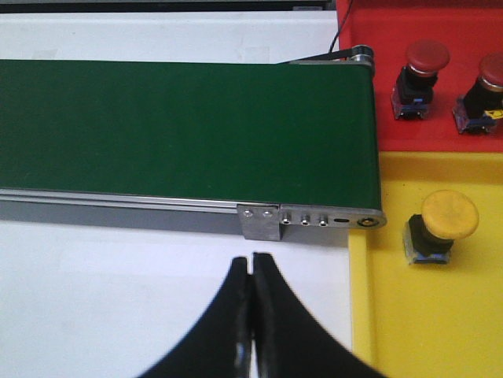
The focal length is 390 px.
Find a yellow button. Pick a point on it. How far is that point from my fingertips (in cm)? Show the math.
Where the fingertips would meet: at (259, 286), depth ≈ 11.7 cm
Yellow button: at (449, 214), depth ≈ 27.6 cm
Ahead = object depth - fingertip depth = 27.6 - 11.7 = 15.9 cm
Right of the fingertips ≈ 13.9 cm
Down from the fingertips ≈ -0.7 cm
Distance = sqrt(ahead^2 + right^2 + down^2) = sqrt(15.9^2 + 13.9^2 + (-0.7)^2) = 21.1 cm
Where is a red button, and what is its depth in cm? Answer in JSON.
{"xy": [427, 54], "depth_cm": 35.1}
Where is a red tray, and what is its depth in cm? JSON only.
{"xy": [468, 27], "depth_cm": 47.3}
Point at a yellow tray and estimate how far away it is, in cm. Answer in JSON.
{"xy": [427, 320], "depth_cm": 31.1}
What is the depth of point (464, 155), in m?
0.352
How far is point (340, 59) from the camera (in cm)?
37.6
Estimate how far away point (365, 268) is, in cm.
31.1
